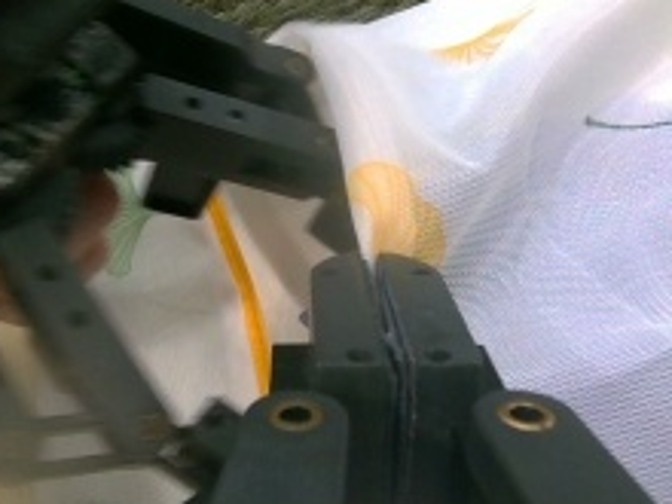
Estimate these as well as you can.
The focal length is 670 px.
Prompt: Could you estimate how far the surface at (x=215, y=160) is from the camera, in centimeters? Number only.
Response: 16.3

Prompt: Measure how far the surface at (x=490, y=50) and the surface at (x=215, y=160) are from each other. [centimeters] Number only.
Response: 8.8

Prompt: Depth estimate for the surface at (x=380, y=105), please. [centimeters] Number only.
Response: 16.8

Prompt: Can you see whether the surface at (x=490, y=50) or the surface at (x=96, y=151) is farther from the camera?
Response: surface at (x=490, y=50)

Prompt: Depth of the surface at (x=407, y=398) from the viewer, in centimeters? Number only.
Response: 8.0

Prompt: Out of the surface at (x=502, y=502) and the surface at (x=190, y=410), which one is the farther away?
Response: surface at (x=190, y=410)

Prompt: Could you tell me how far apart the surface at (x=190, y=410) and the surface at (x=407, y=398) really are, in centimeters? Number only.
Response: 15.3

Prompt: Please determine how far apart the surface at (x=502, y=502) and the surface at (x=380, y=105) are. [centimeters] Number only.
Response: 12.1

